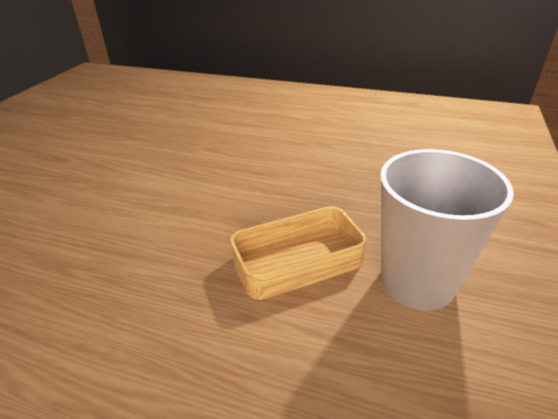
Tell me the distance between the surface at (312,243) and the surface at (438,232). 13.9 cm
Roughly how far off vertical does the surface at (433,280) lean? 7°
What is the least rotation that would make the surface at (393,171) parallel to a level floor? 83°
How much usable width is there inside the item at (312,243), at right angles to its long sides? 5.4 cm
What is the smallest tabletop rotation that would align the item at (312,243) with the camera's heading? 69°
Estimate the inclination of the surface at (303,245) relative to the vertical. 90°
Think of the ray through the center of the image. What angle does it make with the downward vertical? 53°
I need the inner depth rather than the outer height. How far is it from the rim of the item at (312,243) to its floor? 2.4 cm
